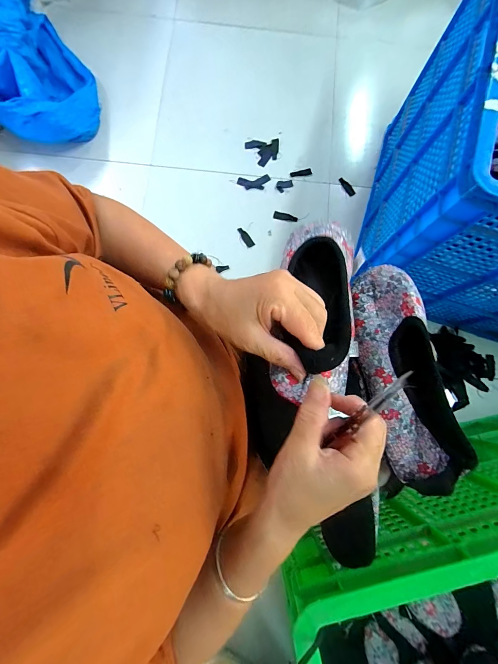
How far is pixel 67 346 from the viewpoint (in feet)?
0.550

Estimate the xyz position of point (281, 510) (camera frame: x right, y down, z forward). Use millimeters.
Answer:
(23, 127, 210)

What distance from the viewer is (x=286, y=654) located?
2.342ft

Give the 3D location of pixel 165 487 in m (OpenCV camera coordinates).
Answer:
(-0.057, 0.106, 0.200)

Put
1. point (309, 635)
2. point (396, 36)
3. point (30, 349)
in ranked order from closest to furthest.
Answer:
point (30, 349), point (309, 635), point (396, 36)

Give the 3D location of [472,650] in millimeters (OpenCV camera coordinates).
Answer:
(435, 618, 570)

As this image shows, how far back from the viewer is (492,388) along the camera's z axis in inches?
35.72

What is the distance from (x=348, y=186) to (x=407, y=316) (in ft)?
2.621

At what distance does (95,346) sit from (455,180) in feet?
1.890

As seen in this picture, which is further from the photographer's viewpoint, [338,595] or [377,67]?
[377,67]

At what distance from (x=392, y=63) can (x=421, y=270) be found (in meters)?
1.192

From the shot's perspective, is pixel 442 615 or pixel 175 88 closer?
pixel 442 615

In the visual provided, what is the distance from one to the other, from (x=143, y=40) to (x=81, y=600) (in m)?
1.593

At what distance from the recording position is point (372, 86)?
1.321m

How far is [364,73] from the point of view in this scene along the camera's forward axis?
128.8 centimetres

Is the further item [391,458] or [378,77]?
[378,77]

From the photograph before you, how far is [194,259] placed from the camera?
27.3 centimetres

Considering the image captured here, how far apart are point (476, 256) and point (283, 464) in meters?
0.605

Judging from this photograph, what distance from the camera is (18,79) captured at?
849 millimetres

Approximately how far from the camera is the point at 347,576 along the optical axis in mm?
346

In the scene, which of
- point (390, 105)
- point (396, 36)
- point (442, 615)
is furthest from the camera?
point (390, 105)

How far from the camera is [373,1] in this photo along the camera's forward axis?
1.118m

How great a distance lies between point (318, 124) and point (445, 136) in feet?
1.832
